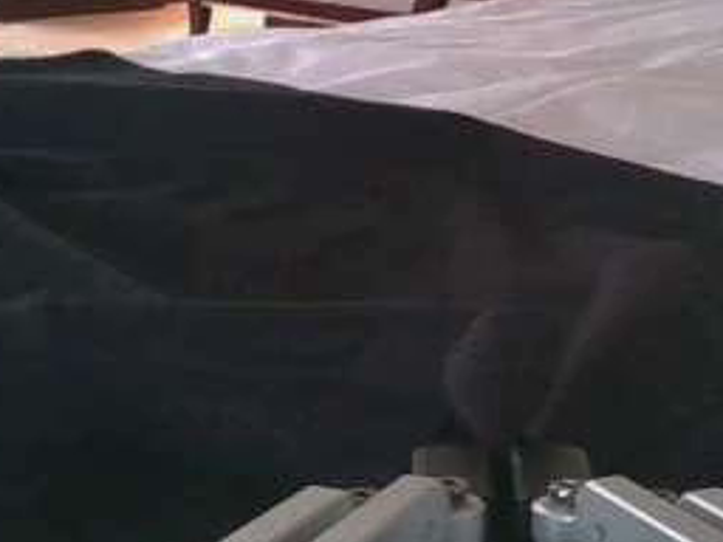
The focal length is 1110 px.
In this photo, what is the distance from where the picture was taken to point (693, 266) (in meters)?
0.379

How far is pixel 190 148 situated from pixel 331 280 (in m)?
0.116

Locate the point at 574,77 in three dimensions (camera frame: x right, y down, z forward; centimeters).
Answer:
(13.8, -12.5, 70.3)

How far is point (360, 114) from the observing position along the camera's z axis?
0.490 m

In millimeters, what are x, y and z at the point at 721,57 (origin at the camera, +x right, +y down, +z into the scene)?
(262, -155, 781)

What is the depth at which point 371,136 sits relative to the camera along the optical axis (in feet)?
1.578

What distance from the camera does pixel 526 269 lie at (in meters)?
0.396

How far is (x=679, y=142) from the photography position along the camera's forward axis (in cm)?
59.5

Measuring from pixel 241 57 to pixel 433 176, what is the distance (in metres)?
0.339

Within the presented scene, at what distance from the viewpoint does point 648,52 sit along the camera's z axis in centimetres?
82.8

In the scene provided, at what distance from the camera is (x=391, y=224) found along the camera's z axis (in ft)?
1.418

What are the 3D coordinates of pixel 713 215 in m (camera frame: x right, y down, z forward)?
(0.137, -0.021, 0.422)

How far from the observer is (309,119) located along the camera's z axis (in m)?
0.486

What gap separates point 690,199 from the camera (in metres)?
0.436
